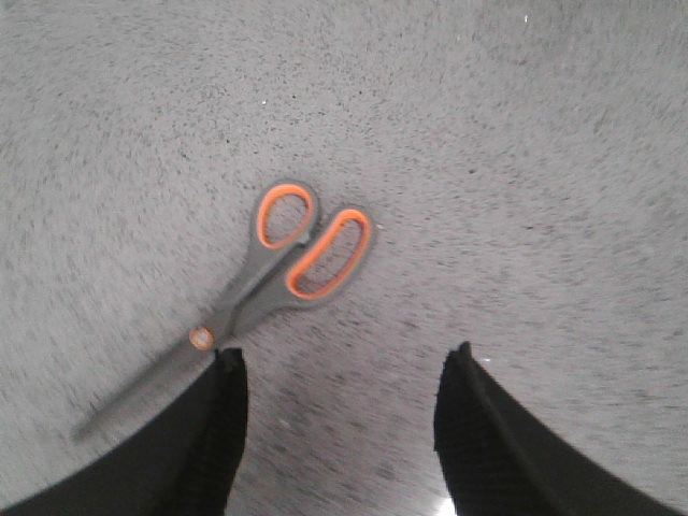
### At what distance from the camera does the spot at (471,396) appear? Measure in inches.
4 inches, roughly.

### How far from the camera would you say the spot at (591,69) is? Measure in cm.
Its depth is about 38 centimeters.

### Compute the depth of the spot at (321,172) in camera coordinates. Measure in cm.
35 centimeters or so.

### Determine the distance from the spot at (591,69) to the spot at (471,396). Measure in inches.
Approximately 14 inches.

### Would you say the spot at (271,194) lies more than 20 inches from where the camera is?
nope

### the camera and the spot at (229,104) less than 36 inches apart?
yep

